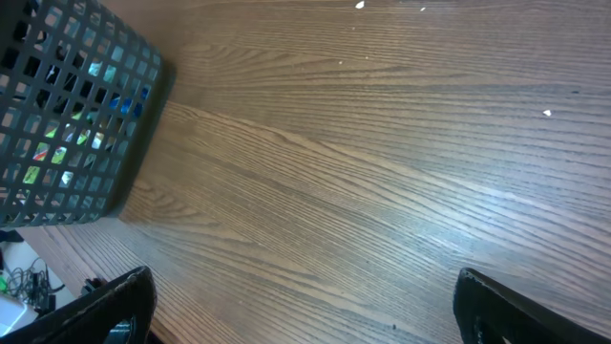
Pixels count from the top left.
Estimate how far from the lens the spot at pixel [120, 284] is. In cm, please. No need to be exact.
About 8 centimetres from the camera.
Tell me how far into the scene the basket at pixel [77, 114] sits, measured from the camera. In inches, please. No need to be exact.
Maybe 19 inches.
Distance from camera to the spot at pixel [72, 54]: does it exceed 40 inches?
no
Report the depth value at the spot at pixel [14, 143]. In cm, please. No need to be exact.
About 42 centimetres from the camera.
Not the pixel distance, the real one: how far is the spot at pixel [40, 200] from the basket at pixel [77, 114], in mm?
It's about 143 millimetres.
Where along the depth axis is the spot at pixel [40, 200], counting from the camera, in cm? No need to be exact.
Roughly 47 centimetres.
